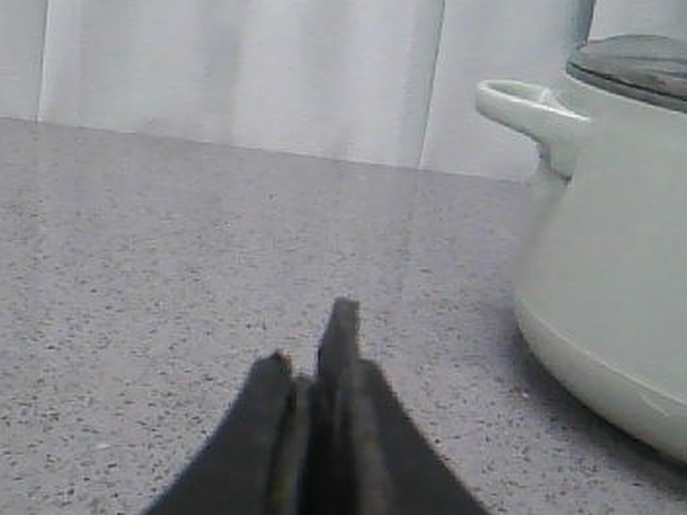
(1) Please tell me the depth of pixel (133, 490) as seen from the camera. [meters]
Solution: Roughly 0.304 meters.
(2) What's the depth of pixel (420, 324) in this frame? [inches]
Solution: It's 18.3 inches away.
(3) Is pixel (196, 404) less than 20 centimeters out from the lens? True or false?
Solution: false
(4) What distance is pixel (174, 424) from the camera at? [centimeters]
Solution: I'd estimate 34.5 centimeters.
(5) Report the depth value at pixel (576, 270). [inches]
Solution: 14.2 inches or so.
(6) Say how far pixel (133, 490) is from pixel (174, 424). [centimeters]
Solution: Close to 4.4 centimeters.
